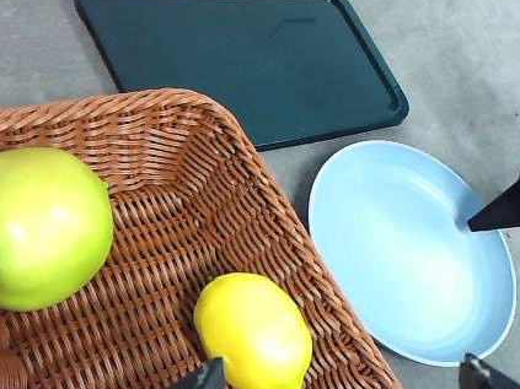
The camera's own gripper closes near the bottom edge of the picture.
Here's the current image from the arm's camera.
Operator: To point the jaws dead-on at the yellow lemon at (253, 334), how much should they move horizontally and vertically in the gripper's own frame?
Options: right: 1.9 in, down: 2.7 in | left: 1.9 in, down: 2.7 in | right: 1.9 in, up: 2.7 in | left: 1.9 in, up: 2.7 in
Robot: left: 1.9 in, down: 2.7 in
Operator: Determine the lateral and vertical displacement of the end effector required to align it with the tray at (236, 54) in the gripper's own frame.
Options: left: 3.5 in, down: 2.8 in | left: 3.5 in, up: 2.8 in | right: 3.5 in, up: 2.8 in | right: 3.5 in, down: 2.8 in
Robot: left: 3.5 in, up: 2.8 in
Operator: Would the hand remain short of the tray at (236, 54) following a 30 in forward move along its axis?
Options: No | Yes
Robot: No
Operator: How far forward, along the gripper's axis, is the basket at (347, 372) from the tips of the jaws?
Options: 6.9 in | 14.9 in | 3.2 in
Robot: 6.9 in
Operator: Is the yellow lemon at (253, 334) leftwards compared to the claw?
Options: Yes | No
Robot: Yes
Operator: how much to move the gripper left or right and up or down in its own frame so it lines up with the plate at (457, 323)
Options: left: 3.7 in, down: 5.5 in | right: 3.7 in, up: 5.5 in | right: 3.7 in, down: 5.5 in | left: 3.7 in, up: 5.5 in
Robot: right: 3.7 in, down: 5.5 in
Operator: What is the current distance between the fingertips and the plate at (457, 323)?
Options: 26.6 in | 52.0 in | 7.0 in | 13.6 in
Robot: 13.6 in
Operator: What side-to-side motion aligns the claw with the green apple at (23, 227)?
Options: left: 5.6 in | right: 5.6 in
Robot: left: 5.6 in
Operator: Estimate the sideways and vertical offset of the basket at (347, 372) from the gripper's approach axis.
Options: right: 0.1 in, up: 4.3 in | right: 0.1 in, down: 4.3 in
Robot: right: 0.1 in, down: 4.3 in
